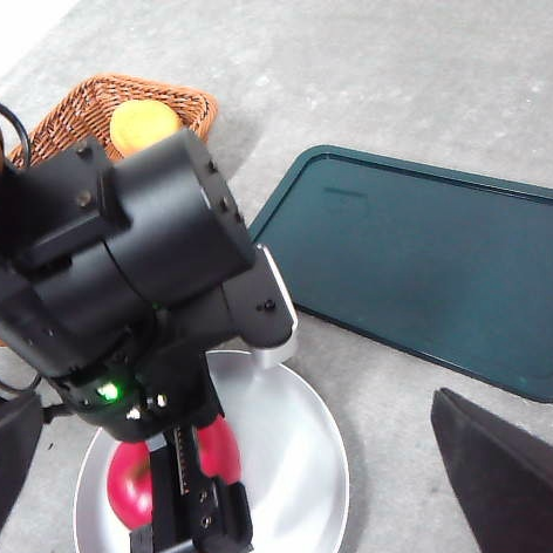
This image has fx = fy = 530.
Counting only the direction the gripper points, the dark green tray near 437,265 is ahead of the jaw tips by 26.1 cm.
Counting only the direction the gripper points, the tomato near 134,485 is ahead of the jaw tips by 13.6 cm.
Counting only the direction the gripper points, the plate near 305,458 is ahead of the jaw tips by 17.0 cm.
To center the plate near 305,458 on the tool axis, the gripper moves 4.3 cm to the right and 15.7 cm down.
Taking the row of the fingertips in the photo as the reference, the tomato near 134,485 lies below it.
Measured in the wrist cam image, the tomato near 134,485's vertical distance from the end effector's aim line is 14.8 cm down.
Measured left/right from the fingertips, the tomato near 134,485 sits 5.9 cm to the left.
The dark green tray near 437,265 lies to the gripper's right.
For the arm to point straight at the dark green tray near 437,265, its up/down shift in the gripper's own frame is 5.9 cm down.
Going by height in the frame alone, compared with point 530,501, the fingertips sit higher.
